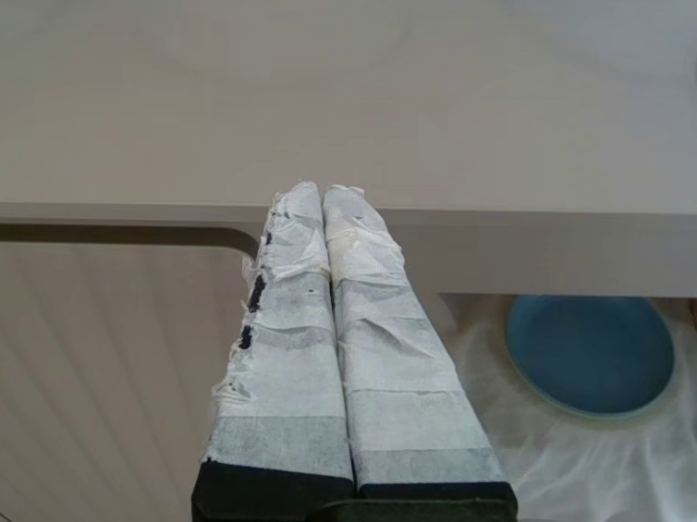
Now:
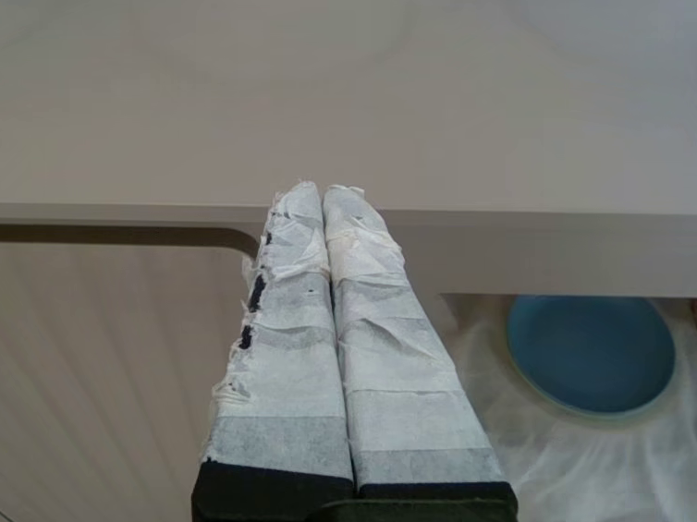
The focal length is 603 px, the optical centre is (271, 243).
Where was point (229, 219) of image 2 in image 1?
[230, 219]
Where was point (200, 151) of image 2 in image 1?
[201, 151]
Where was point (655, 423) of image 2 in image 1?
[655, 424]
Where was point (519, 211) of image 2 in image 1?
[518, 211]
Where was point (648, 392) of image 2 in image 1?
[648, 393]
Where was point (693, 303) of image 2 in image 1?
[692, 304]
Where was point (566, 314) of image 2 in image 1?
[565, 315]
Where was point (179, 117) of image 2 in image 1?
[181, 118]
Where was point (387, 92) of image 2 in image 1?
[387, 94]
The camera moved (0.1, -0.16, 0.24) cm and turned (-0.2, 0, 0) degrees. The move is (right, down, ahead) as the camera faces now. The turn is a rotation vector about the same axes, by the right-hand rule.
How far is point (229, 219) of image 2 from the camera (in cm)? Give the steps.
Match in image 1: (230, 219)
Lens distortion: small
Corrected for the turn = (230, 219) rotated by (0.2, 0, 0) degrees = (230, 217)
Parallax in y = 217 − 219 = -2 px, too small to triangulate
Depth ≈ 34.0 cm
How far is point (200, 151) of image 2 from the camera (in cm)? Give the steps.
Match in image 1: (201, 151)
Lens distortion: small
Corrected for the turn = (201, 151) rotated by (0.2, 0, 0) degrees = (201, 149)
Parallax in y = 149 − 151 = -2 px, too small to triangulate
Depth ≈ 36.7 cm
